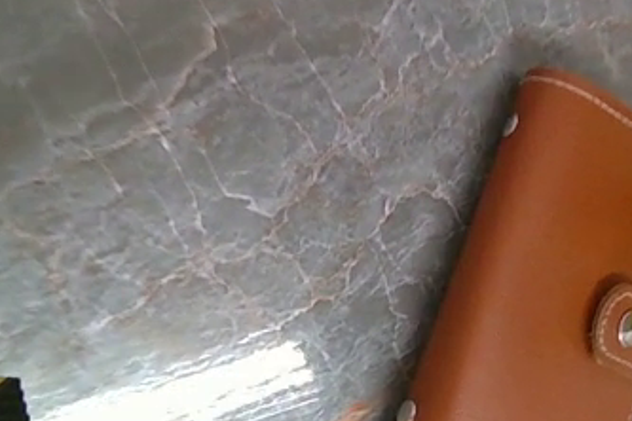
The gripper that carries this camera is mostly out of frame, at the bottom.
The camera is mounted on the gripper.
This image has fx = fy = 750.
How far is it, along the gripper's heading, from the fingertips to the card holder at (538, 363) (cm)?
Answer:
7.0 centimetres.
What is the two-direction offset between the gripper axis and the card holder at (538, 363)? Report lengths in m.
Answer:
Right 0.049 metres; down 0.056 metres.
